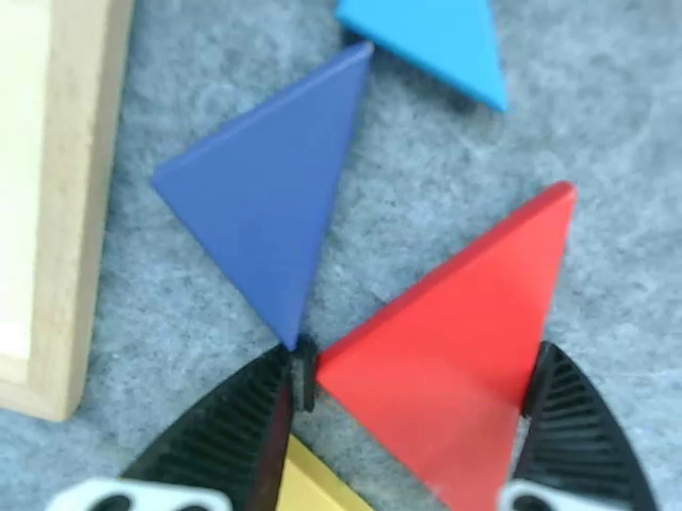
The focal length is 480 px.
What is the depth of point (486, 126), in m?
0.095
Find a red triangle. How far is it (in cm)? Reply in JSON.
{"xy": [459, 331], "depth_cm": 10.2}
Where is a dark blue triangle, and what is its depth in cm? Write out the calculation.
Pixel: (260, 191)
Opposite edges: (177, 155), (335, 198)
Size in pixels = sqrt((335 - 177)**2 + (198 - 155)**2) = 164 px
Actual size ~ 3.0 cm
Depth = focal length * actual size / size in pixels = 480 * 3.0 / 164 = 8.8 cm
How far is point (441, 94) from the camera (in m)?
0.093
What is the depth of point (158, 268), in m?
0.109
